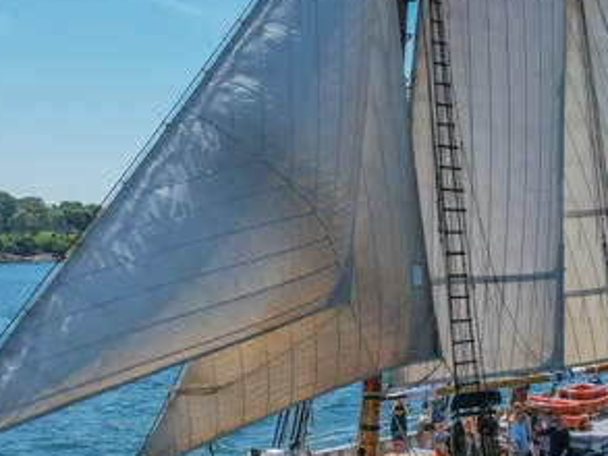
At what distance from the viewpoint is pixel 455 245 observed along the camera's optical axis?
2087 cm

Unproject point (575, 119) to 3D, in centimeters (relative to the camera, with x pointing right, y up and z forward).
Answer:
(778, 312, 2545)

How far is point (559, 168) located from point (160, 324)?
39.7 feet

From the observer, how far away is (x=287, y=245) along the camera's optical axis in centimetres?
1473

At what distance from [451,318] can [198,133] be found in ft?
26.4

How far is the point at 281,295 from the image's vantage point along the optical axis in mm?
14717

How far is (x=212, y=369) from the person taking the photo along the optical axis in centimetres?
1633

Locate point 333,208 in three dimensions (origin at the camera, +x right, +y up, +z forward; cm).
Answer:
(51, 33, 1513)

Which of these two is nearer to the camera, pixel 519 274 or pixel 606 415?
pixel 519 274

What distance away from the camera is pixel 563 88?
2189 cm

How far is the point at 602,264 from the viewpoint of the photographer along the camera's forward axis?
25.9 meters

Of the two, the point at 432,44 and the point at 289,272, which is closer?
the point at 289,272

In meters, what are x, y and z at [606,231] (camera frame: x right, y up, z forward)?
(8.83, -0.08, 25.83)

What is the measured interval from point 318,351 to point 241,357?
1.36 m

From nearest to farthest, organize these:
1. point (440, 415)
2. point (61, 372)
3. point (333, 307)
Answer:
point (61, 372)
point (333, 307)
point (440, 415)

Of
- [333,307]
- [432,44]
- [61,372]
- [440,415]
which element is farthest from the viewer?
[440,415]

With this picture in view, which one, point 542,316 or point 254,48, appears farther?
point 542,316

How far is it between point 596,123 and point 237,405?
47.9 feet

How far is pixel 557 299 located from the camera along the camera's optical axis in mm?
22329

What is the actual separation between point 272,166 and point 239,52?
1.88m

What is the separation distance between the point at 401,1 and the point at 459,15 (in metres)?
2.13

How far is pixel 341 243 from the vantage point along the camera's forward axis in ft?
49.7

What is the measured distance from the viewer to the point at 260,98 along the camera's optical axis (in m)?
14.6
